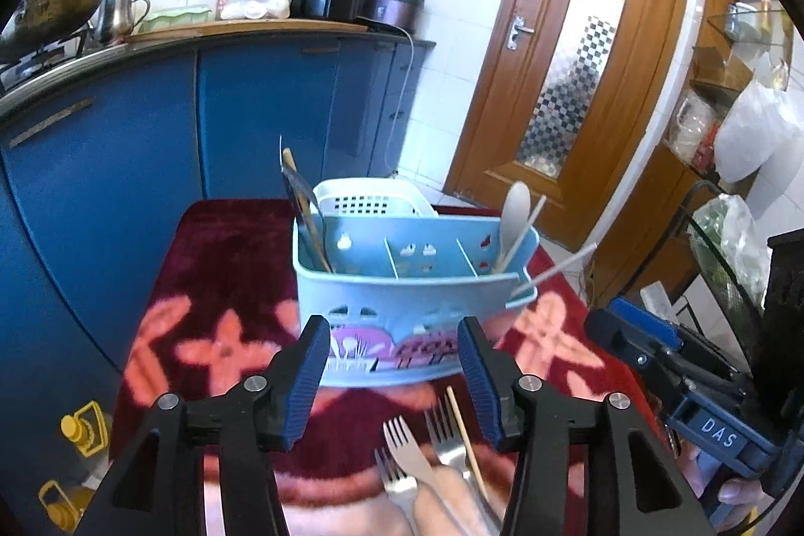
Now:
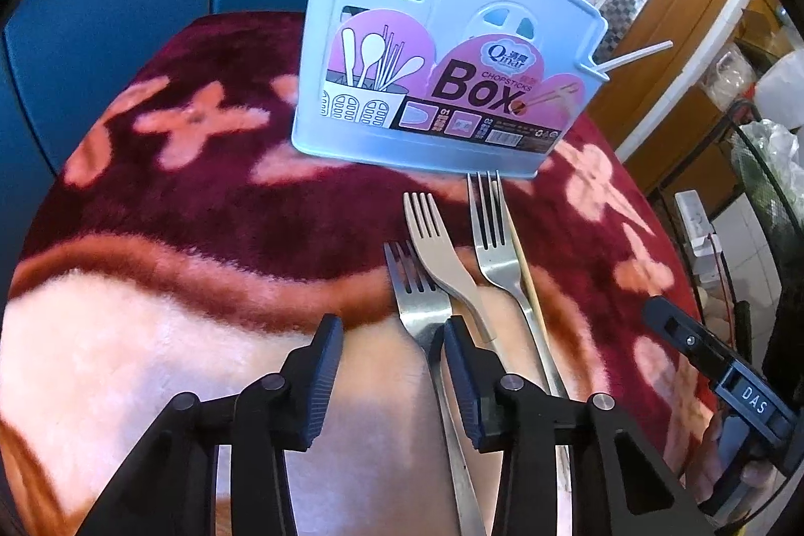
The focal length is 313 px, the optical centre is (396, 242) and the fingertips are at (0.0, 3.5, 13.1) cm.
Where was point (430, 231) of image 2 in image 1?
[401, 441]
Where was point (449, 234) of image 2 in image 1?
[415, 437]
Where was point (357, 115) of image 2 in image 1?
[346, 369]
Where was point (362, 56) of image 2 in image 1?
[344, 347]
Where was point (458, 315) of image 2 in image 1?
[422, 488]
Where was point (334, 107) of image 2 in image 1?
[329, 366]
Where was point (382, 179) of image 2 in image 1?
[368, 405]
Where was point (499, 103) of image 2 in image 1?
[444, 347]
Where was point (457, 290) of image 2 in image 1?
[420, 476]
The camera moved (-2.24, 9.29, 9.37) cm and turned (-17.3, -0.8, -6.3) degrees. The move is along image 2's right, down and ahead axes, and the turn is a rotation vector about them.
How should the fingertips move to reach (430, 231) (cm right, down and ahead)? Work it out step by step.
Match in image 1: (401, 441)
Lens distortion: too large to triangulate
Depth ≈ 15.3 cm
Right of the camera = (x - centre x) × depth / focal length = (430 - 396) × 15.3 / 313 = 1.7 cm
Down from the camera = (y - centre y) × depth / focal length = (231 - 242) × 15.3 / 313 = -0.5 cm
From the fingertips = (right, down, depth) - fingertips = (1.7, -0.5, 15.3) - (0.0, 3.5, 13.1) = (1.7, -4.0, 2.2) cm
Between the fingers? no
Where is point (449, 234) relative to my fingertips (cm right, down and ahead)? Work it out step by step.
Match in image 1: (415, 437)
Lens distortion: too large to triangulate
Depth ≈ 16.5 cm
Right of the camera = (x - centre x) × depth / focal length = (449 - 396) × 16.5 / 313 = 2.8 cm
Down from the camera = (y - centre y) × depth / focal length = (234 - 242) × 16.5 / 313 = -0.4 cm
From the fingertips = (right, down, depth) - fingertips = (2.8, -0.4, 16.5) - (0.0, 3.5, 13.1) = (2.8, -3.9, 3.4) cm
Between the fingers? no
